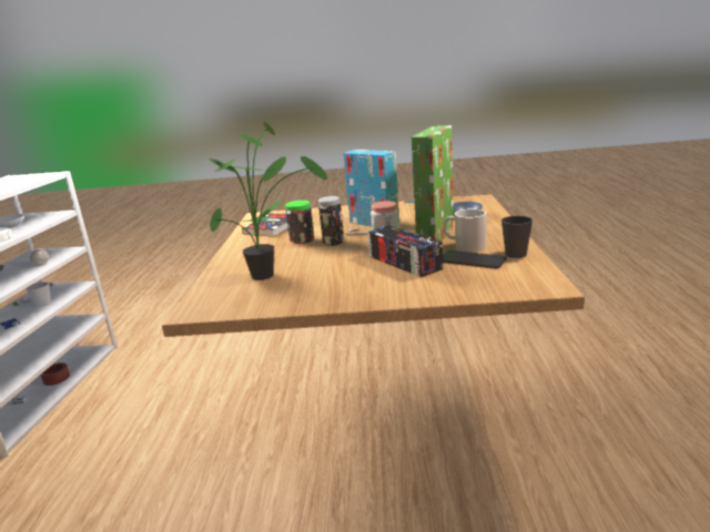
Which is closest to the camera between the spot at pixel (494, 311) and the mug at (468, 229)? The spot at pixel (494, 311)
Give an estimate of the distance between the phone at (474, 259) and the mug at (468, 229). Answer in meters. Around 0.09 m
From the camera's point of view, which is nearer: the box at (406, 251) or the jar at (300, 222)? The box
Taking depth into account, what's the distance between the box at (406, 251) and the spot at pixel (425, 215)? Answer in meters. Around 0.18 m
For the spot at pixel (295, 398) and the spot at pixel (428, 442), how much farther from the camera is the first? Answer in meters. Around 0.29 m
Could you check if the phone at (474, 259) is closer to the camera than 2.6 m? Yep
